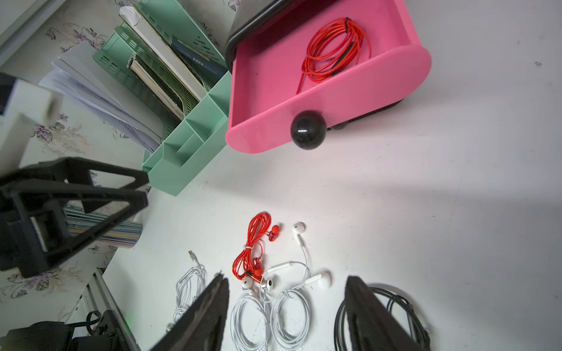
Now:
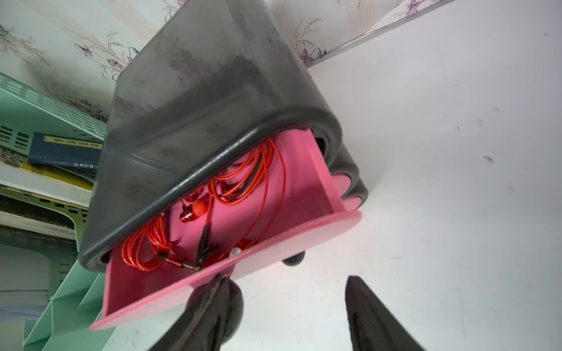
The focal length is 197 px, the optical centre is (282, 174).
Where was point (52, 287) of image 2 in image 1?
[163, 137]
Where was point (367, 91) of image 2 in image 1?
[439, 20]
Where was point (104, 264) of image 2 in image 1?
[232, 59]
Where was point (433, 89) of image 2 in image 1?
[505, 15]
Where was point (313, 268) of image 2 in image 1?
[349, 143]
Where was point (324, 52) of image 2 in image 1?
out of view
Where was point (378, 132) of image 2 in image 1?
[438, 51]
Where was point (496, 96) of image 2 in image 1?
out of view
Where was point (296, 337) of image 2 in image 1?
[323, 183]
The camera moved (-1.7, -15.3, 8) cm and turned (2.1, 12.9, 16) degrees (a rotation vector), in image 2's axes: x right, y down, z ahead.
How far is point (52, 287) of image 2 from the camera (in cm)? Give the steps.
Match in image 1: (163, 137)
Lens distortion: small, but non-square pixels can throw off triangulation
Depth ≈ 34.7 cm
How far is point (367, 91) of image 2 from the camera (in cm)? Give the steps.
Match in image 1: (439, 20)
Lens distortion: small, but non-square pixels can throw off triangulation
Depth ≈ 27.7 cm
